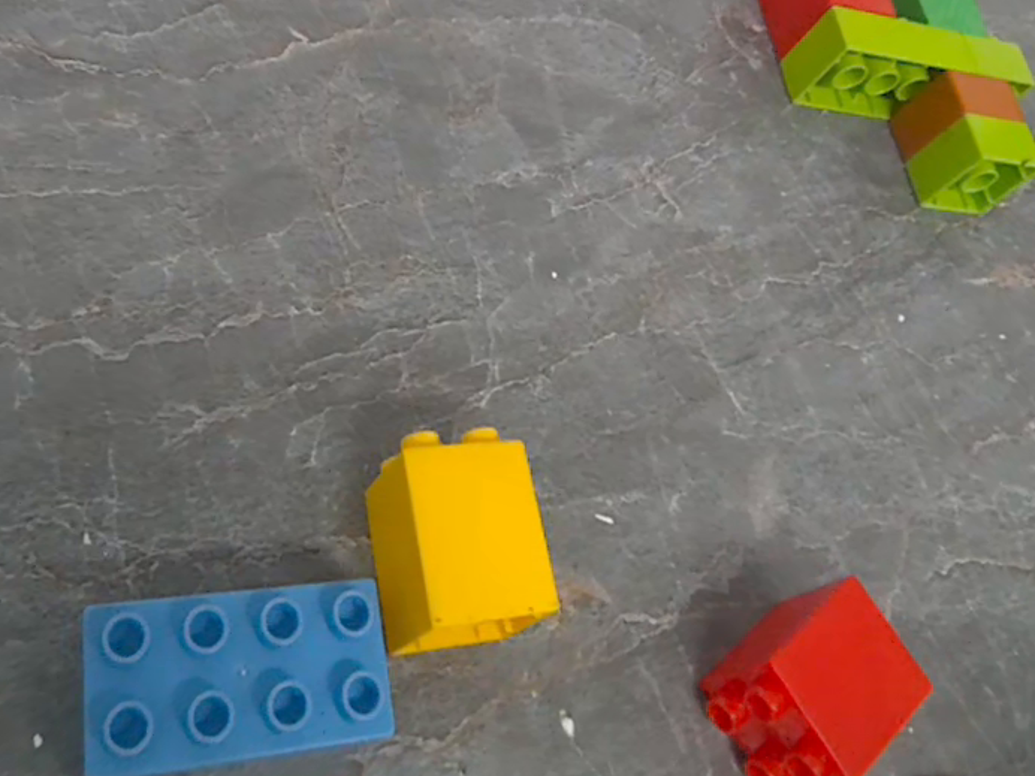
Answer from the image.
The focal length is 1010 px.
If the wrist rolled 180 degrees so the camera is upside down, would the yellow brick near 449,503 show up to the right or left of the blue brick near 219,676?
Left
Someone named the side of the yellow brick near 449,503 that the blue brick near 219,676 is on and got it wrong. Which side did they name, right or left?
Right
